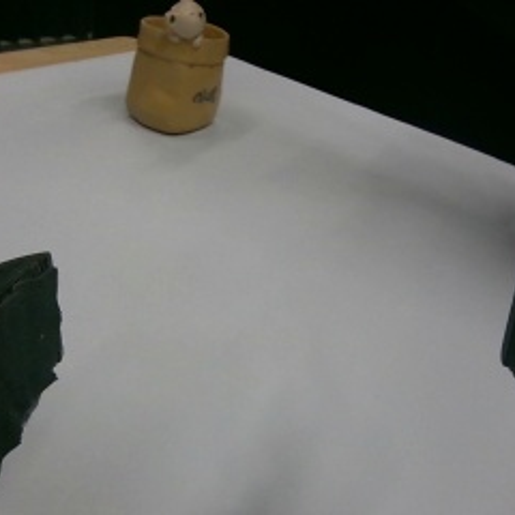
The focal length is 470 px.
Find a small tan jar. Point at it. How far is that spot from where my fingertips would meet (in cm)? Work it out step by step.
Where the fingertips would meet: at (277, 288), depth ≈ 11.4 cm
Small tan jar: at (177, 71), depth ≈ 36.8 cm
Forward = object depth - fingertip depth = 36.8 - 11.4 = 25.4 cm
Right of the fingertips ≈ -5.8 cm
Down from the fingertips ≈ -15.5 cm
Straight-line distance = √(forward² + right² + down²) = √(25.4² + (-5.8)² + (-15.5)²) = 30.3 cm
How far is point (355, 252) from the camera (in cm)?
31.3
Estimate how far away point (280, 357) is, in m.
0.227
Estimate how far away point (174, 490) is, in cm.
16.7
